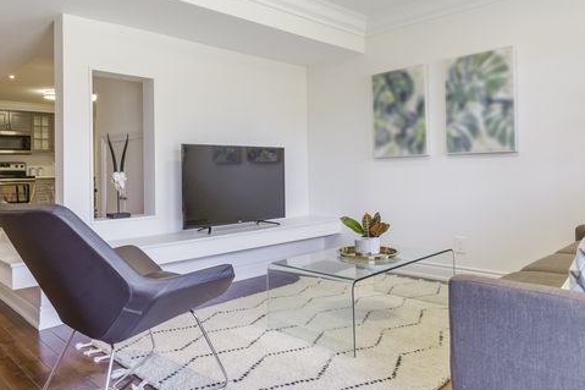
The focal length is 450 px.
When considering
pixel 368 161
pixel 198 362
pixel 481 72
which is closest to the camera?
pixel 198 362

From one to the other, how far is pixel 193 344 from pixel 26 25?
9.30 feet

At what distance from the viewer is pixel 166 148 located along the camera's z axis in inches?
153

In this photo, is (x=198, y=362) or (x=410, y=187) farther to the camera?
(x=410, y=187)

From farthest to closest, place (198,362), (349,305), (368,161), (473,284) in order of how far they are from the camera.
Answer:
(368,161) → (349,305) → (198,362) → (473,284)

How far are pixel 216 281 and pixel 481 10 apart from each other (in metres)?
3.36

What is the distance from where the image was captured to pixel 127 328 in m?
1.74

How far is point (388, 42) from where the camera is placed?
14.7 ft

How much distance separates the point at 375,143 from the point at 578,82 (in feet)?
5.63

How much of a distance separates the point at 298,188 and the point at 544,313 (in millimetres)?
3788

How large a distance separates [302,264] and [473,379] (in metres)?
1.34

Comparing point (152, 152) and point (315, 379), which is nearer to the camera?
point (315, 379)

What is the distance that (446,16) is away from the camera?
4076 mm

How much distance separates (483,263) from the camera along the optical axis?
4003 millimetres

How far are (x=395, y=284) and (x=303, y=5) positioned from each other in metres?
2.55

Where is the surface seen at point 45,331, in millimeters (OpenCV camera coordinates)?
(-1599, 882, 2820)

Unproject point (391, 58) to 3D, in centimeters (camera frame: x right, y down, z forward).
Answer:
(96, -135, 445)

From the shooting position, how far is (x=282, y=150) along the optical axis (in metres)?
4.66

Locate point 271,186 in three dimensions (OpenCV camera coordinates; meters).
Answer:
(-0.22, -0.09, 4.53)

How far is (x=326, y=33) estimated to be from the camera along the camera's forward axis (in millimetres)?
4215

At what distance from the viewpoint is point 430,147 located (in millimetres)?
4219

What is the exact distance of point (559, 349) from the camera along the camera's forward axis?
1.42 metres

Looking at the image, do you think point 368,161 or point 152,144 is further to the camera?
point 368,161
